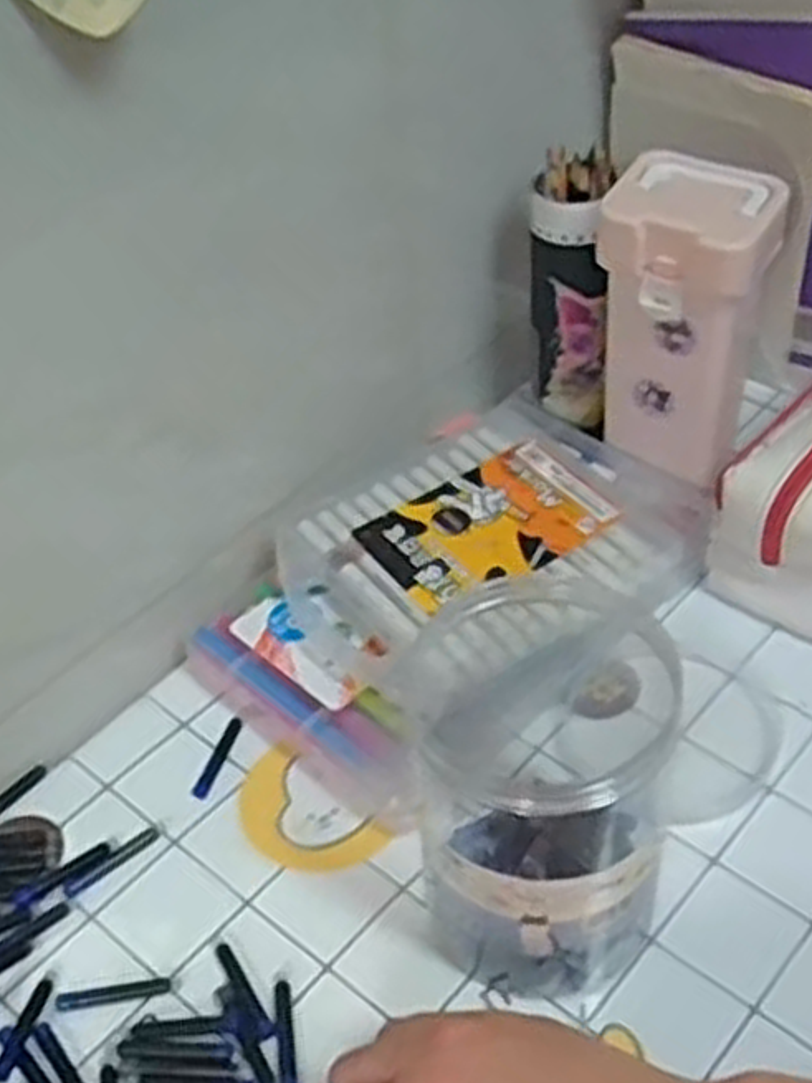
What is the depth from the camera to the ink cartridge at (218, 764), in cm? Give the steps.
Opposite edges: (239, 718), (195, 800)
True span across the view ≈ 4.4 cm
Span in pixels = √((239 - 195)² + (800 - 718)²) = 93 px
Focal length ≈ 1230 px
Distance from the camera = focal length × true span / span in pixels = 1230 × 4.4 / 93 = 58.2 cm
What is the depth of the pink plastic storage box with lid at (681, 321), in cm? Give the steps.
Opposite edges: (707, 160), (635, 459)
True span across the view ≈ 16.1 cm
Span in pixels = √((707 - 635)² + (459 - 160)²) = 308 px
Distance from the camera = focal length × true span / span in pixels = 1230 × 16.1 / 308 = 64.3 cm
